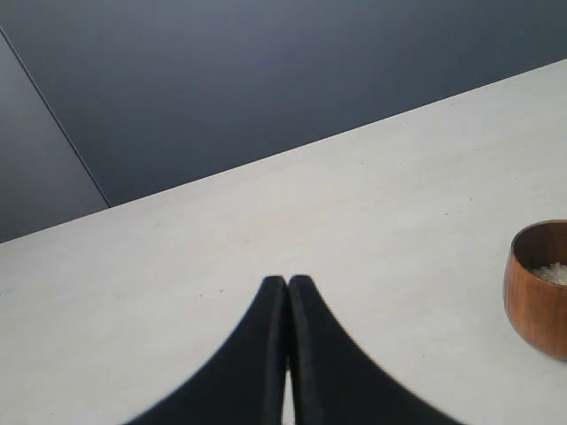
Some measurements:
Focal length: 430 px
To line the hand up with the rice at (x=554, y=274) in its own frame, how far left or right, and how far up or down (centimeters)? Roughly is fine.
right 19 centimeters; down 9 centimeters
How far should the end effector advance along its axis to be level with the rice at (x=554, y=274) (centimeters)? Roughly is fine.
18 centimeters
